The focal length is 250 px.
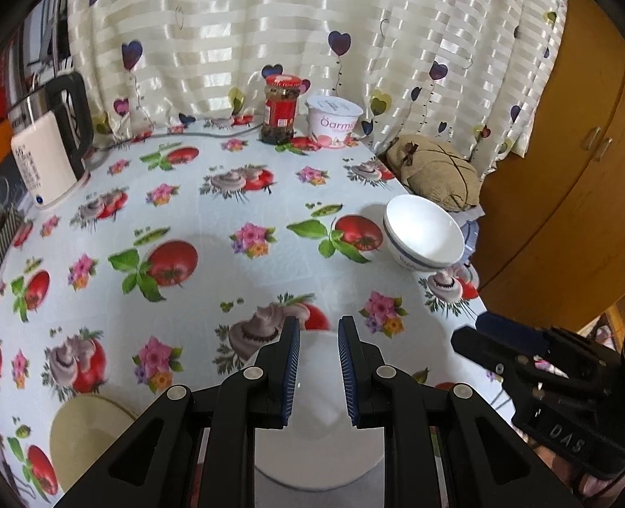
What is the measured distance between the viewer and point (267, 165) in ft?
1.353

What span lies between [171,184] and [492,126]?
0.934m

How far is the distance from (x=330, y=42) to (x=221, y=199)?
0.452m

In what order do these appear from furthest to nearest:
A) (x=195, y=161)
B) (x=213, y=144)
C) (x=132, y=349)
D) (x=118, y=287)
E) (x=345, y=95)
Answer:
(x=345, y=95) → (x=213, y=144) → (x=195, y=161) → (x=118, y=287) → (x=132, y=349)

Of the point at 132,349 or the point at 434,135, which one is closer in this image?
the point at 132,349

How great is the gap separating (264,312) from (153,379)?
0.136 metres

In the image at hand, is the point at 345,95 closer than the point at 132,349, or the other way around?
the point at 132,349

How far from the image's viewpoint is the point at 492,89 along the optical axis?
1.753ft

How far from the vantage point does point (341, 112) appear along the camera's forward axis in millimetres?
429

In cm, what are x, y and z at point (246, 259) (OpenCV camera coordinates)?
(-7.7, 0.7, 28.7)

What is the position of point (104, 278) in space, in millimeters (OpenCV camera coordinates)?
(-258, 28, 234)

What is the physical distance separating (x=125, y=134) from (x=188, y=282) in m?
0.473

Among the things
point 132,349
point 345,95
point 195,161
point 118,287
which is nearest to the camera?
point 132,349

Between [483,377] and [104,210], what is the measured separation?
0.588 m

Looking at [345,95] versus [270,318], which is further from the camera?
[345,95]

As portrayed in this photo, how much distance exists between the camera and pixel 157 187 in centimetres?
34.3

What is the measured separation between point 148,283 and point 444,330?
355 mm

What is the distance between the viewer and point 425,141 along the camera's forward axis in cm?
64.3

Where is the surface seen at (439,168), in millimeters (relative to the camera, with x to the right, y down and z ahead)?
(334, -229, 584)

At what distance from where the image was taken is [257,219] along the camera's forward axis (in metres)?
0.329

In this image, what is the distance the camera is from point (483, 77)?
1.711 ft

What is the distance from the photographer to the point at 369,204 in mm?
386

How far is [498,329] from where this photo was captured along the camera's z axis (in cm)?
13.4
